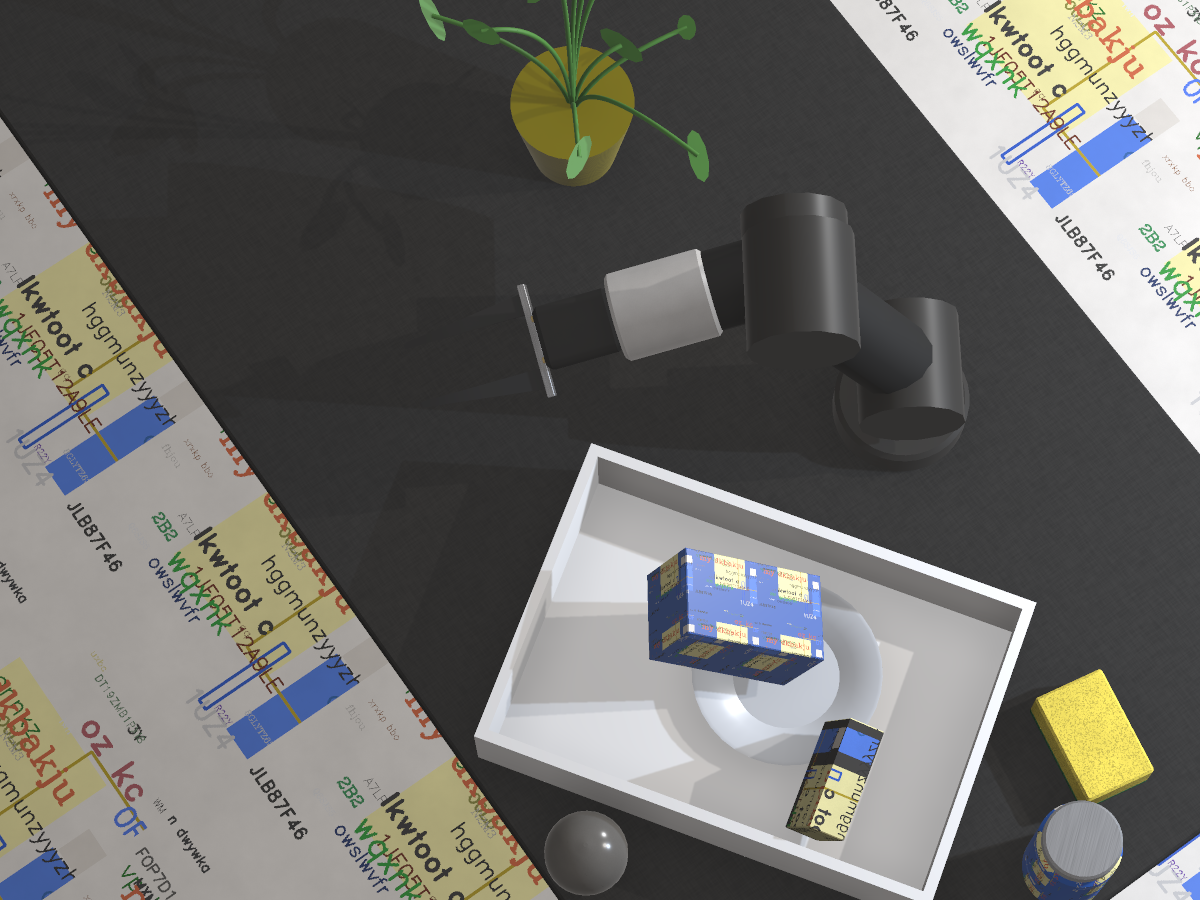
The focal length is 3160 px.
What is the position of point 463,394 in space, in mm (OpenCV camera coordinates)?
(-109, -44, 2533)

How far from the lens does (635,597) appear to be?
102.36 inches

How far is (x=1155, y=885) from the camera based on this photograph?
3180mm

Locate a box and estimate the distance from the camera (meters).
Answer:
(834,780), 2.459 meters

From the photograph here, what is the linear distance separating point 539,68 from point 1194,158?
3.419ft

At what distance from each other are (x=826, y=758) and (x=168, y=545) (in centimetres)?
103.7

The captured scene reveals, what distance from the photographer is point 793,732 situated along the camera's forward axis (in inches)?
100.67

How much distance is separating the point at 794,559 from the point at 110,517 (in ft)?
3.189

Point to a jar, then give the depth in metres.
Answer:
(1073, 852), 2.413 metres

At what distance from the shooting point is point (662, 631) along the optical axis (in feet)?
8.163

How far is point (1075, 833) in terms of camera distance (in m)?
2.417

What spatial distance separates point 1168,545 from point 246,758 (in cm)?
106.0

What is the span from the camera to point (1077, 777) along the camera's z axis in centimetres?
251.4

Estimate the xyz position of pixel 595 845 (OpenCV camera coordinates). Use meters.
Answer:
(-0.004, 0.309, 2.472)

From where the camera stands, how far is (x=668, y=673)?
8.463ft

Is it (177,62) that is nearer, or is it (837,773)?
(837,773)

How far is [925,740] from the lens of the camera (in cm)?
256.0

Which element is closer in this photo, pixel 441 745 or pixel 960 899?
pixel 960 899
